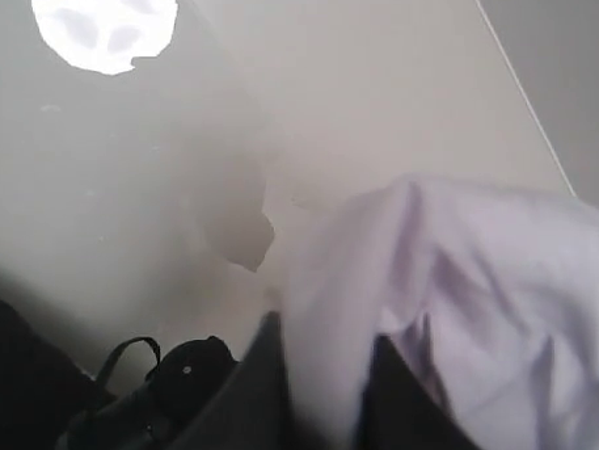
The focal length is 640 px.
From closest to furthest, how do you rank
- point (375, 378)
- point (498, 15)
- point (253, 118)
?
point (375, 378) < point (253, 118) < point (498, 15)

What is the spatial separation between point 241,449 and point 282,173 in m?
0.650

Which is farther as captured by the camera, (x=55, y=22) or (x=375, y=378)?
(x=55, y=22)

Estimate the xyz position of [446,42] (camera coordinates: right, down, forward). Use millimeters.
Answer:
(188, -234, 813)

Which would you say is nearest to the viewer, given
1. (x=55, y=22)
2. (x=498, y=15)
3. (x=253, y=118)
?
(x=55, y=22)

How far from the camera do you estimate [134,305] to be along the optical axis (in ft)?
2.193

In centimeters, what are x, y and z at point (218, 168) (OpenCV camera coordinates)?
(-8.6, -6.0, 68.3)

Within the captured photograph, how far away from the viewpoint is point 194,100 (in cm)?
66.3

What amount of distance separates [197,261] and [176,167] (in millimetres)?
102

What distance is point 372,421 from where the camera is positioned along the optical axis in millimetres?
83

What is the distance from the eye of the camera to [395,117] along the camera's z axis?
2.592ft

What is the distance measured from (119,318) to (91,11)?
299mm

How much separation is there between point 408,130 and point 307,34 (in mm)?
181

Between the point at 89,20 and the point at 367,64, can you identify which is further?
the point at 367,64

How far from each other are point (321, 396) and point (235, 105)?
0.615 meters

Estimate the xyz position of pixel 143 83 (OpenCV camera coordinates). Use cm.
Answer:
(-15.3, -14.0, 63.7)

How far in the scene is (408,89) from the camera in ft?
2.609

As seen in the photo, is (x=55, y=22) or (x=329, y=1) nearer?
(x=55, y=22)

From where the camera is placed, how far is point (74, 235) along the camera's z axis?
635 millimetres

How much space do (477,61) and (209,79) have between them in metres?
0.377

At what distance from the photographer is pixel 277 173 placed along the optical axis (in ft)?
2.353

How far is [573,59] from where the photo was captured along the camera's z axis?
74.3 cm

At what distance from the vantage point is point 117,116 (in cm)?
63.2
